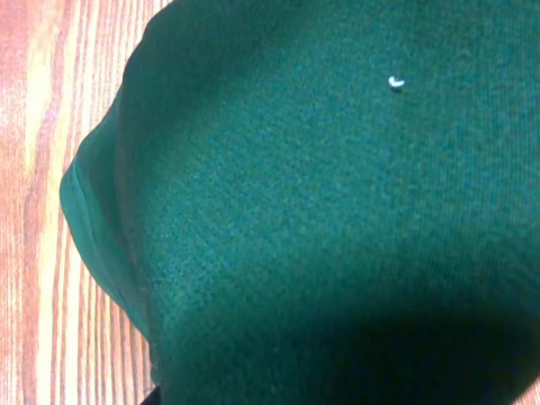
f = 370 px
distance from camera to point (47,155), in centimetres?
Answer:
31.8 centimetres.
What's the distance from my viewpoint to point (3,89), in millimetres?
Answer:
332 millimetres.
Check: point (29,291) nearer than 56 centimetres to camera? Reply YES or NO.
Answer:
YES.
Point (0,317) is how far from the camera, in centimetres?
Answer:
29.3 centimetres.
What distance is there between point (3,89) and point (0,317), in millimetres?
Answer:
210 millimetres.
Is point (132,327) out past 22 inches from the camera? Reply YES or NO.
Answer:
NO.
